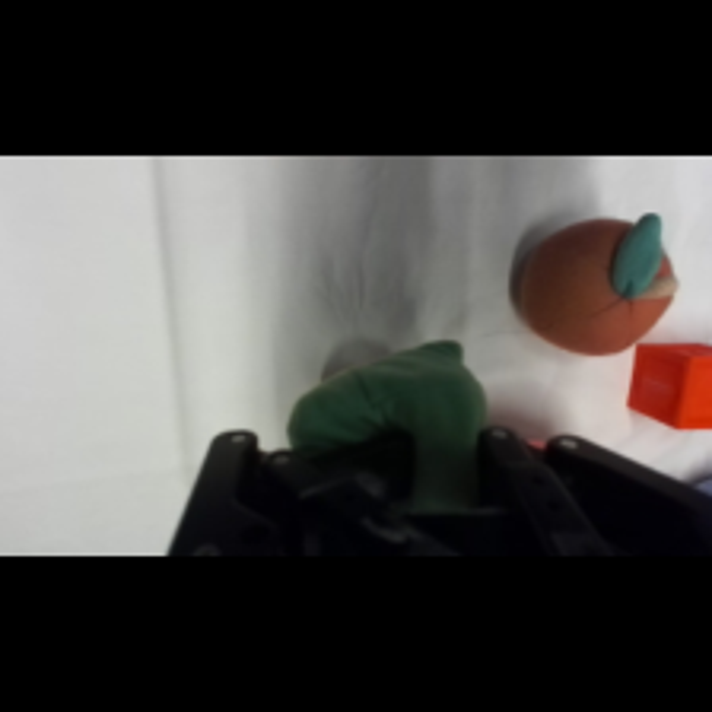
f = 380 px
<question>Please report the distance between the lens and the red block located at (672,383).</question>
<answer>The depth is 0.291 m.</answer>
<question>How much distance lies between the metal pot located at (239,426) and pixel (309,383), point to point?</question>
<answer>I don't see the metal pot anywhere in the frame.</answer>
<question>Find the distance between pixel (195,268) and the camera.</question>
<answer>Pixel (195,268) sits about 0.298 m away.</answer>
